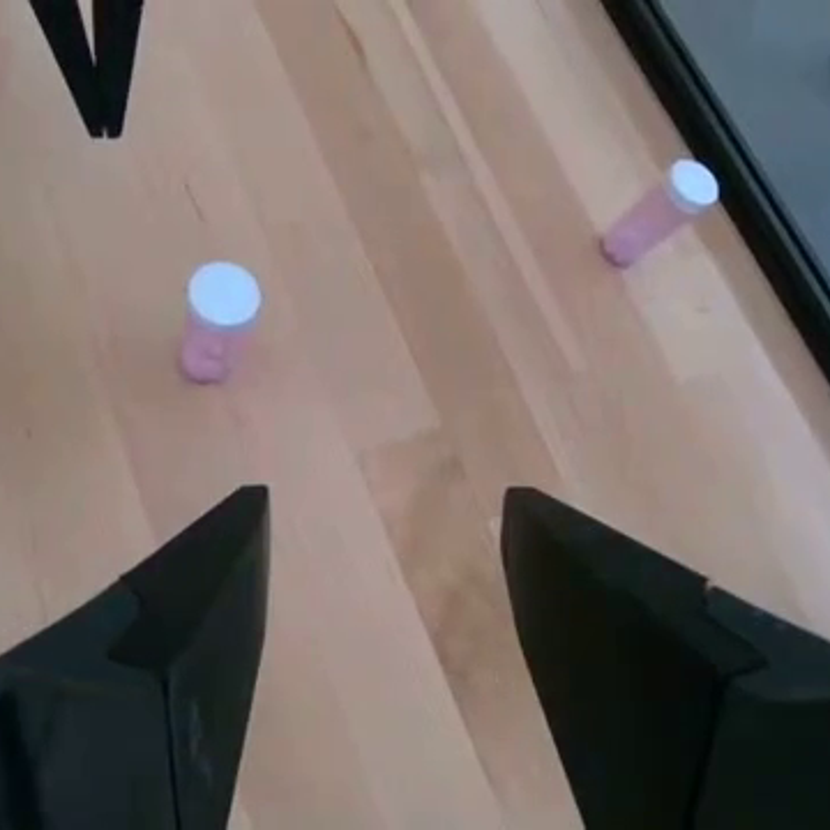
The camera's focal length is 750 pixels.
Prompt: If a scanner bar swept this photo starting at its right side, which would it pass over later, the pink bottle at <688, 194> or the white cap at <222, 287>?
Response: The white cap.

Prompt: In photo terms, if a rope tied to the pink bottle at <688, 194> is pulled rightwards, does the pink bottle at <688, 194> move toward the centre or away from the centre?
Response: Away from the centre.

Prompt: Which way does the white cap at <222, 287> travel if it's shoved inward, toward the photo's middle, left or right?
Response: Right.

